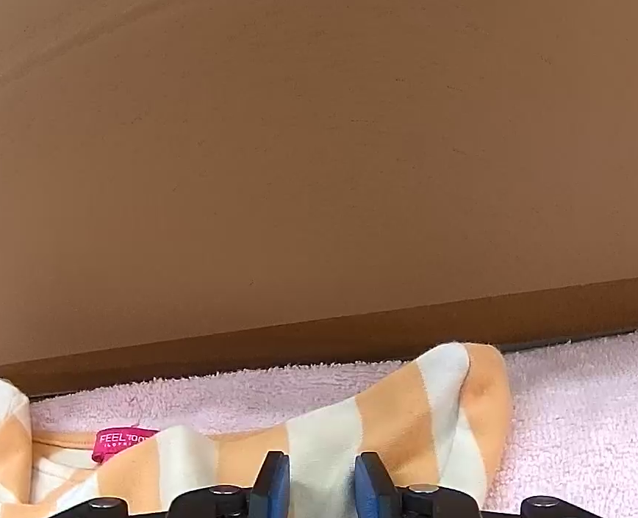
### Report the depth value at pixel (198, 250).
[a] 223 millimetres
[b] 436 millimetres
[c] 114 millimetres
[a] 223 millimetres

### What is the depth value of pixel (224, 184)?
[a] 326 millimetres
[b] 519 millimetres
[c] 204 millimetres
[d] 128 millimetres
[c] 204 millimetres

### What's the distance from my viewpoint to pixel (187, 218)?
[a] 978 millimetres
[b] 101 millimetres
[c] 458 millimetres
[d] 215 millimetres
[d] 215 millimetres

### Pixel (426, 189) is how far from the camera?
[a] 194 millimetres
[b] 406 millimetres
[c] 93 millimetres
[a] 194 millimetres

